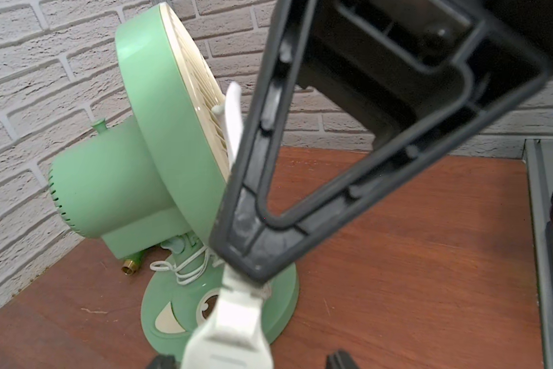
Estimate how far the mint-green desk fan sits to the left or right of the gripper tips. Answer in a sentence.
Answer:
My estimate is 11 centimeters left.
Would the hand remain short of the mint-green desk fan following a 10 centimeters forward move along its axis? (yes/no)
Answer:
yes
